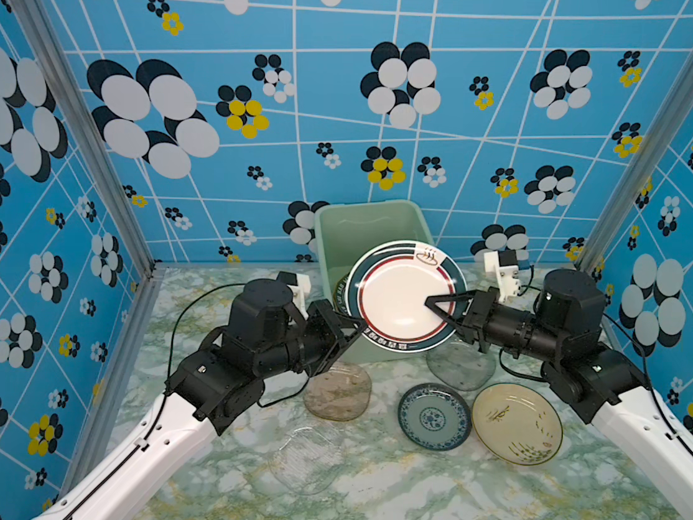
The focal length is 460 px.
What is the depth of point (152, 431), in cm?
45.6
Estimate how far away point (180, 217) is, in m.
1.156
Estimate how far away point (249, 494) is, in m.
0.853
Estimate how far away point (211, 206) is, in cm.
113.9
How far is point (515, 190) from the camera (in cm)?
109.2
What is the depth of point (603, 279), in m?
1.204
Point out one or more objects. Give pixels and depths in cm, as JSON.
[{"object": "beige ceramic plate", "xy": [515, 422], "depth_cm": 94.1}, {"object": "blue floral ceramic plate", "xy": [434, 416], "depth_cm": 95.3}, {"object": "clear glass plate", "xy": [308, 459], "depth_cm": 90.0}]
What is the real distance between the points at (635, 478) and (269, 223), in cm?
96.9
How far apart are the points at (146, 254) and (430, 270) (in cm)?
83.6
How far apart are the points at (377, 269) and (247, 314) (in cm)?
28.3
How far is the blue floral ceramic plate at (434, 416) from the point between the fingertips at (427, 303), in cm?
35.4
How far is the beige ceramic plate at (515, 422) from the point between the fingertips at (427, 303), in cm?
41.5
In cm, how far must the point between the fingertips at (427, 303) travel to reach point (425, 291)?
2.1
